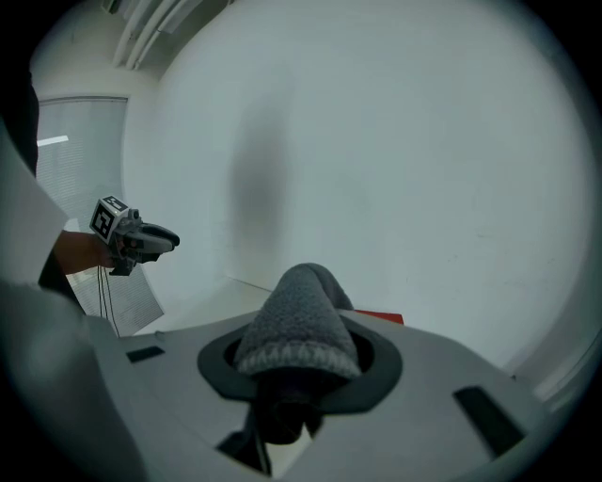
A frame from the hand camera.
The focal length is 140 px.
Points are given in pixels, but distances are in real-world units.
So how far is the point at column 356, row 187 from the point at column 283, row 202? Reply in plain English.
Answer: In the real scene, the point at column 356, row 187 and the point at column 283, row 202 are separated by 22.2 centimeters, point to point.
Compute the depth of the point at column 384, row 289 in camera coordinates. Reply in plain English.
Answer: Along the camera's viewing axis, the point at column 384, row 289 is 38.1 centimeters out.
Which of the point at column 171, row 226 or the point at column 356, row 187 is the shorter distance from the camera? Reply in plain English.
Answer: The point at column 171, row 226 and the point at column 356, row 187 differ in depth, and the closer of them is the point at column 356, row 187.
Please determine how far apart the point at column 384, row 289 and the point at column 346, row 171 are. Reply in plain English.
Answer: The Euclidean distance from the point at column 384, row 289 to the point at column 346, row 171 measures 35.5 centimeters.
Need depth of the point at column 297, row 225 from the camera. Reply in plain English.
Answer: The point at column 297, row 225 lies at roughly 44.4 centimeters from the camera.
